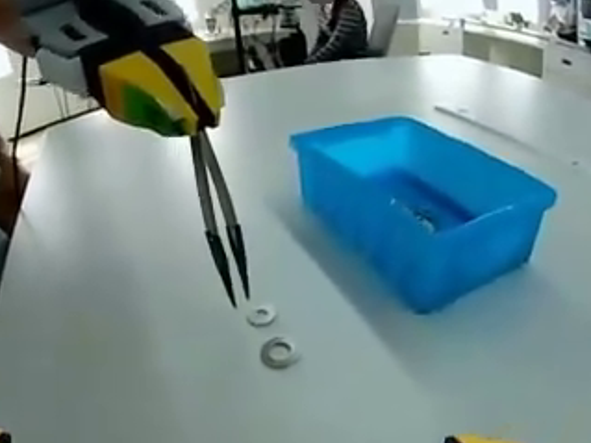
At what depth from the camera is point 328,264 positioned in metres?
0.248

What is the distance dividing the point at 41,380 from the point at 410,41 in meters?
4.072

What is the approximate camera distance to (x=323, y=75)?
79.3cm

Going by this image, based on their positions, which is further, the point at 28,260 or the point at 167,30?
the point at 28,260

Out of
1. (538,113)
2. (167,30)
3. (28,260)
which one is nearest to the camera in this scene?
(167,30)

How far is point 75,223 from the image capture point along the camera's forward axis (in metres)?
0.318

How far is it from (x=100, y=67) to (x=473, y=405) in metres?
0.218

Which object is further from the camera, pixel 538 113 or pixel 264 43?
pixel 264 43

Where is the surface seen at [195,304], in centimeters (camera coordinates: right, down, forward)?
(-5.8, 4.9, 22.0)

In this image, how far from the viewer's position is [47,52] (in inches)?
5.74

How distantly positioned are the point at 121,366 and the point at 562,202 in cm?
38.2

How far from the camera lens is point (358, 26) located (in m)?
2.045

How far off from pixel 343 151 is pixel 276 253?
112 millimetres

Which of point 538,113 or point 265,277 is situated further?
point 538,113

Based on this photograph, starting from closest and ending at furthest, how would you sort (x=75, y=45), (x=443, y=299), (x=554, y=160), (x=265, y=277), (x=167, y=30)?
(x=75, y=45) < (x=167, y=30) < (x=443, y=299) < (x=265, y=277) < (x=554, y=160)

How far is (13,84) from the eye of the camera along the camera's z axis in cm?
320.3

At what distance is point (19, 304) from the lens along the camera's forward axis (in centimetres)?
22.2

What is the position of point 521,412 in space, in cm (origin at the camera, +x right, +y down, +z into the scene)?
(11.0, 8.3, 14.5)

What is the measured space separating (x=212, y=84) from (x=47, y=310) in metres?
0.186

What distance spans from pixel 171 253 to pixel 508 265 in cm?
23.0

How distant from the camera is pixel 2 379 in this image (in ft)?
0.540

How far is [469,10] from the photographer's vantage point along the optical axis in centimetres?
439.4

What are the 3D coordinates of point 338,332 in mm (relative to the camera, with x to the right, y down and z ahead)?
(23, 57, 197)
